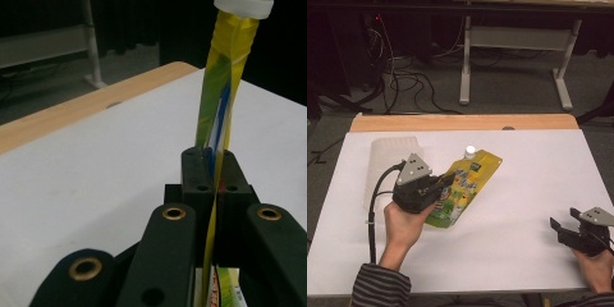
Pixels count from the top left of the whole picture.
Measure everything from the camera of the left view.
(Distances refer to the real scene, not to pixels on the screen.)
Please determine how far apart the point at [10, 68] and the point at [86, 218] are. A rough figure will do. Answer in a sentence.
A string stretched from the point at [10, 68] to the point at [86, 218] would measure 177 cm.
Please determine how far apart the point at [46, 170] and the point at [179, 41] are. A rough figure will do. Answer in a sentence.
A string stretched from the point at [46, 170] to the point at [179, 41] would measure 110 cm.
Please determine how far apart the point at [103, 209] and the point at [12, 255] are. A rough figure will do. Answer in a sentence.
A string stretched from the point at [103, 209] to the point at [12, 255] would measure 10 cm.
